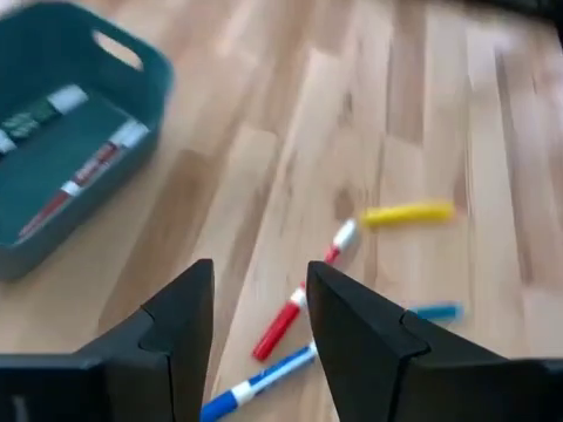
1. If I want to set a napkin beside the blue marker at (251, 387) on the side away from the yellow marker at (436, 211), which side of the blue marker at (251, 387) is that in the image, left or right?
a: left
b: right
a
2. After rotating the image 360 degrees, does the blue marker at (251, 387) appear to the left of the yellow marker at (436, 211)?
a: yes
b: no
a
